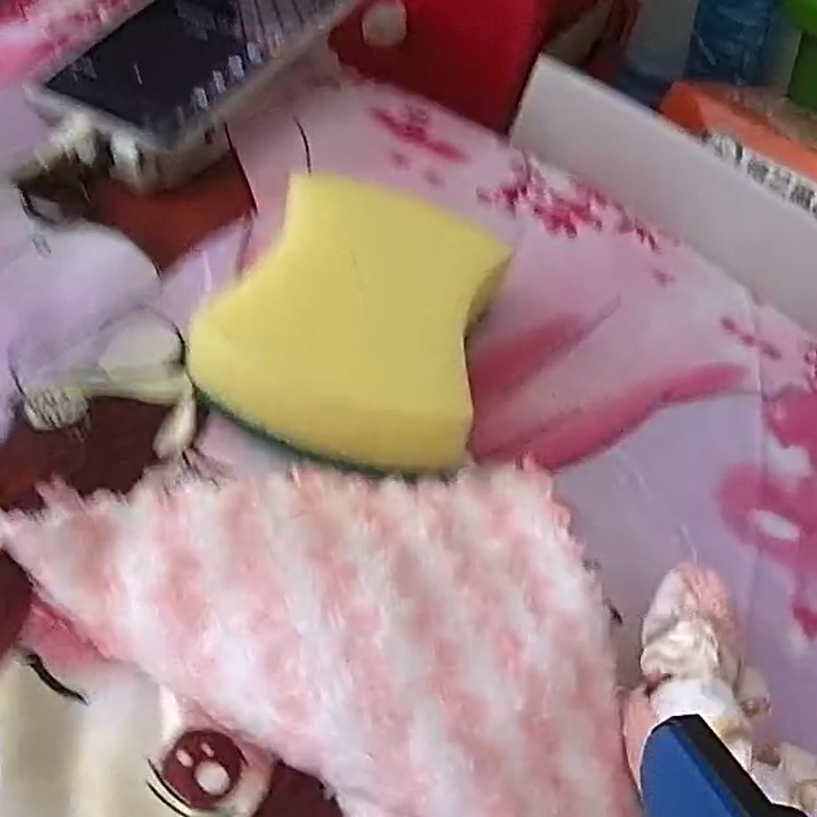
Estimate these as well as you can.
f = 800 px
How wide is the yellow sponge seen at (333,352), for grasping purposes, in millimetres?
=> about 66 mm
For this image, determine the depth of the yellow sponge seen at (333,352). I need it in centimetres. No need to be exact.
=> about 20 cm
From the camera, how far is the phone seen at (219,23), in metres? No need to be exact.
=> about 0.29 m
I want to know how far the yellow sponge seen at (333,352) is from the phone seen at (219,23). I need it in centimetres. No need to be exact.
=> about 18 cm
